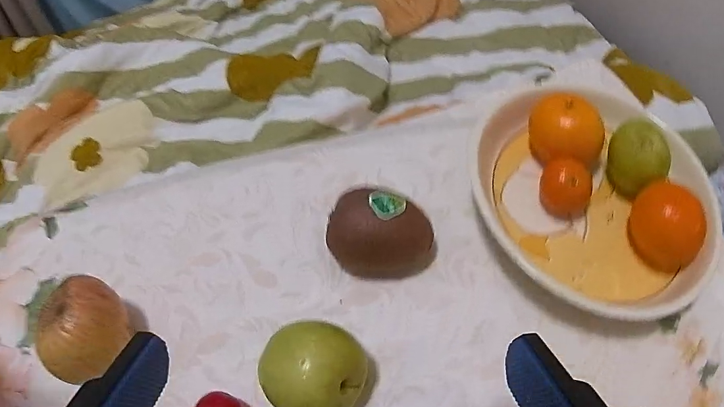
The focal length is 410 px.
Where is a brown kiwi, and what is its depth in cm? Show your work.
Position in the image: (378, 236)
Opposite edges: (326, 232), (433, 232)
Size in pixels = 433 - 326 = 107 px
True size: about 6.3 cm
Depth = focal length * true size / size in pixels = 410 * 6.3 / 107 = 24.1 cm
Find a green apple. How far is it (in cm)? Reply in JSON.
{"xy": [312, 370], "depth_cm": 17.9}
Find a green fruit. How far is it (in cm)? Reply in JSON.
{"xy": [638, 150], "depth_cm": 21.3}
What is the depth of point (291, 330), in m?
0.194
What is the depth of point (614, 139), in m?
0.230
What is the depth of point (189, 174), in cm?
33.7
